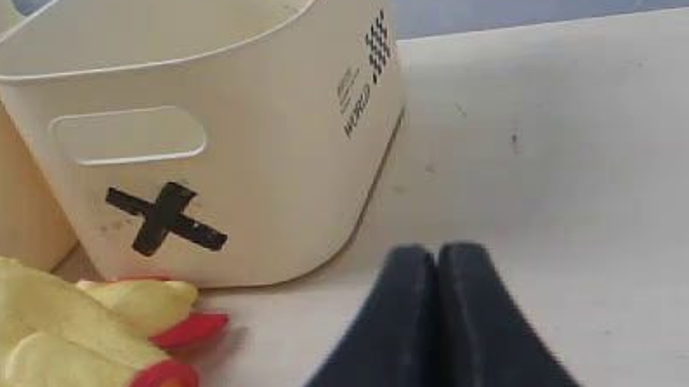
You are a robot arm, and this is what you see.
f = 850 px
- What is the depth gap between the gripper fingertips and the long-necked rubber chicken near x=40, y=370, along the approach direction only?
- 16.9 centimetres
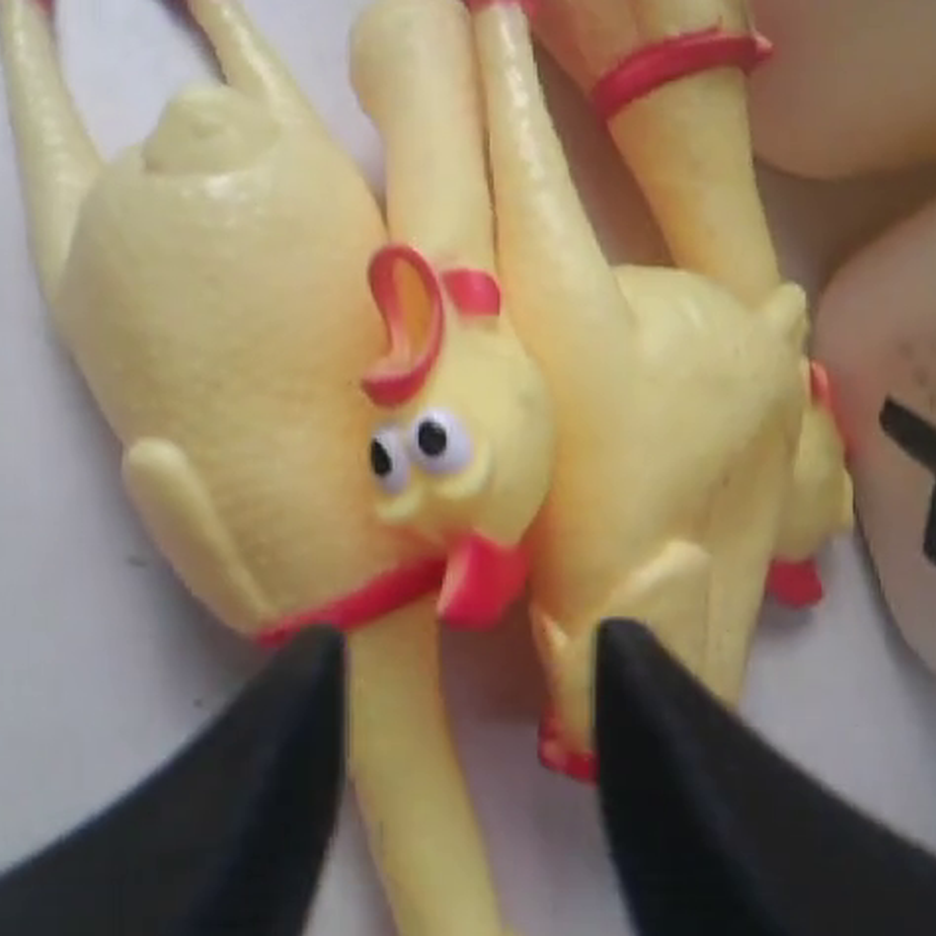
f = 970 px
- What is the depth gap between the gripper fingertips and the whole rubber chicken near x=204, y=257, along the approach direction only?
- 9.6 centimetres
